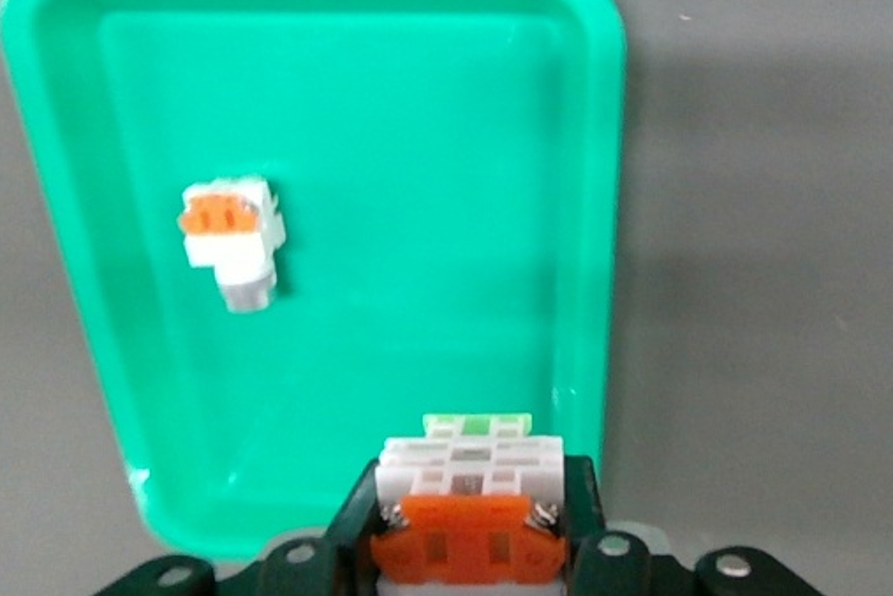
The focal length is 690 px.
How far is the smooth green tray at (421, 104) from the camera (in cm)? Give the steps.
True span ≈ 26.2 cm
Edges: (66, 255), (612, 258)
Span in pixels = √((612 - 66)² + (258 - 255)²) = 546 px
Depth = focal length × true span / span in pixels = 690 × 26.2 / 546 = 33.1 cm
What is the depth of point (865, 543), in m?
0.411
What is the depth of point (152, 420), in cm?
37.6
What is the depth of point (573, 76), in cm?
29.9
